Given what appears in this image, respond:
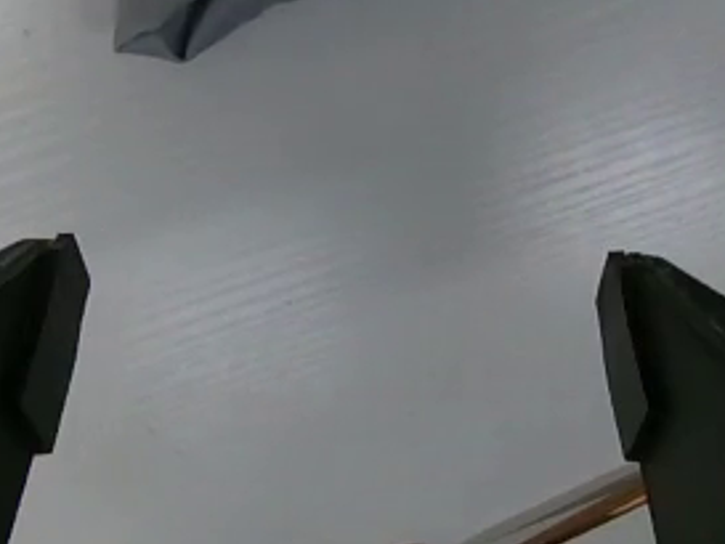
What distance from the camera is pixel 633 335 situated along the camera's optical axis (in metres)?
0.143

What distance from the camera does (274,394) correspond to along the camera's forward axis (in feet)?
1.028

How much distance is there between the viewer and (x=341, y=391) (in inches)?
12.52

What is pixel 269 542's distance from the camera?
33.3 cm

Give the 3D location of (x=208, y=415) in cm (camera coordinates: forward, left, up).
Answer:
(31.1, 4.5, -4.1)

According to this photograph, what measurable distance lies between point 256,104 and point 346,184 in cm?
3.5

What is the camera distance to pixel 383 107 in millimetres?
287

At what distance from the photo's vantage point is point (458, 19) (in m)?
0.283

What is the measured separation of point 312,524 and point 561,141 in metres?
0.141

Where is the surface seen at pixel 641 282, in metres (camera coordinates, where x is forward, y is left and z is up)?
(0.140, -0.037, -0.001)

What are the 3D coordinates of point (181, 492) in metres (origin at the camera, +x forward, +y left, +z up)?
(0.320, 0.054, -0.065)

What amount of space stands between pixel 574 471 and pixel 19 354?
24.5 centimetres

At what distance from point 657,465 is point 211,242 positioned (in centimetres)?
17.8

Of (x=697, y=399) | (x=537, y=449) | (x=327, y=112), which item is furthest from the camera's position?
(x=537, y=449)

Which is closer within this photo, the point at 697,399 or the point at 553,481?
the point at 697,399

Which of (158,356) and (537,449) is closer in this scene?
(158,356)

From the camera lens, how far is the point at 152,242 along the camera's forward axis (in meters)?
0.286

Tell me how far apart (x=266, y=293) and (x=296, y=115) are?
0.052 m

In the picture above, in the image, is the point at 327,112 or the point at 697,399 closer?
the point at 697,399

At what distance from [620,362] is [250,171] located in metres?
0.156

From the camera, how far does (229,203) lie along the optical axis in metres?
0.288

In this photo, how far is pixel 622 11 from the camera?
0.959 ft

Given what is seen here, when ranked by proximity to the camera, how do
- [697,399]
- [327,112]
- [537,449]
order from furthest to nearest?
1. [537,449]
2. [327,112]
3. [697,399]
